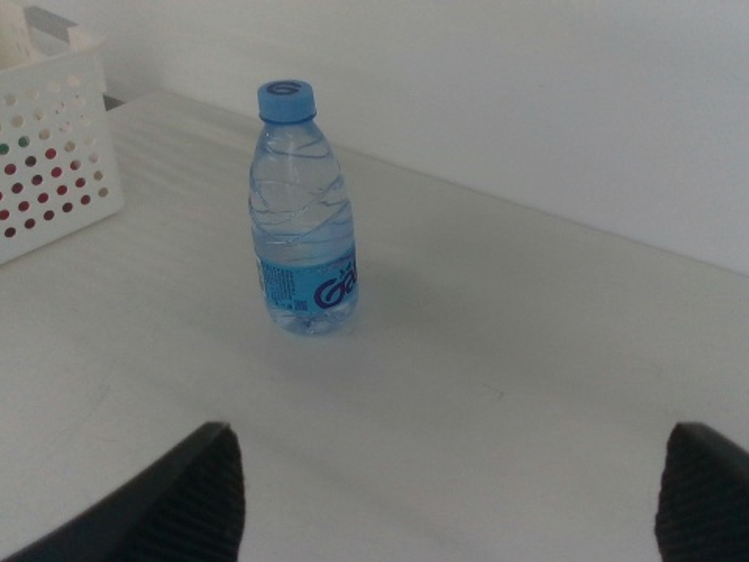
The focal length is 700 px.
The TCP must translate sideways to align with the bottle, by 74 millimetres left.
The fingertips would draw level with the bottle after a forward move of 306 millimetres.
